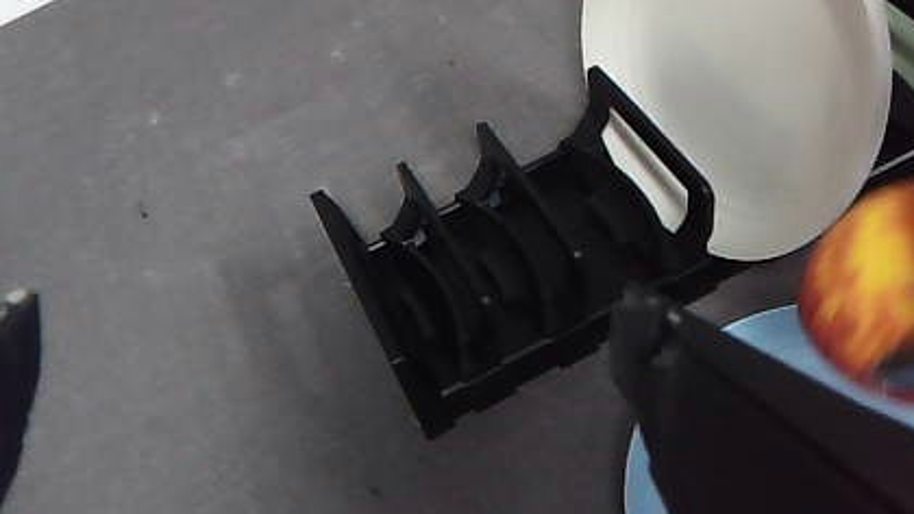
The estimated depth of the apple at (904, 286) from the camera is 27 centimetres.
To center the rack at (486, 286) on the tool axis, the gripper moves 8 centimetres right and 20 centimetres down.
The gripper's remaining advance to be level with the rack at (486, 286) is 35 centimetres.
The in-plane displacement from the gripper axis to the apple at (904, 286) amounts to 15 centimetres right and 6 centimetres down.
